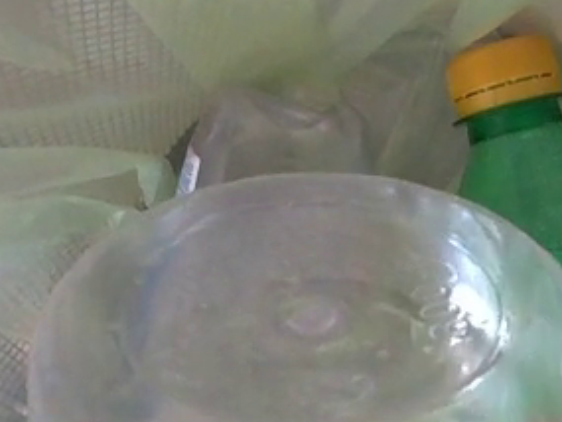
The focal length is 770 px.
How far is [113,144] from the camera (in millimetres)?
214

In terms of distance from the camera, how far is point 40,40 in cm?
14.9

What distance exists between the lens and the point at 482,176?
0.680ft

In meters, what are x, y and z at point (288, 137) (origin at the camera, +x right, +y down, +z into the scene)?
(0.003, -0.024, 0.244)

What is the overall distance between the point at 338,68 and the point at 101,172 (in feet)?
0.25

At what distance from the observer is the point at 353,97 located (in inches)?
9.79

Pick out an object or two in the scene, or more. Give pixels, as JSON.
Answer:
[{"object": "clear bottle", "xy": [306, 399]}]

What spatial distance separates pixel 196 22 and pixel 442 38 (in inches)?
3.47

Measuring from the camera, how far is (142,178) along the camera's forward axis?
0.767 feet

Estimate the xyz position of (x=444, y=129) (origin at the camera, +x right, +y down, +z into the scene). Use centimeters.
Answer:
(5.2, -2.6, 24.2)

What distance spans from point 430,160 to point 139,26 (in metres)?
0.11

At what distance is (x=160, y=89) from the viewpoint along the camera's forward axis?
208mm

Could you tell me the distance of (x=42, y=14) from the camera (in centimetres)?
14.2

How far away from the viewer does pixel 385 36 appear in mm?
198
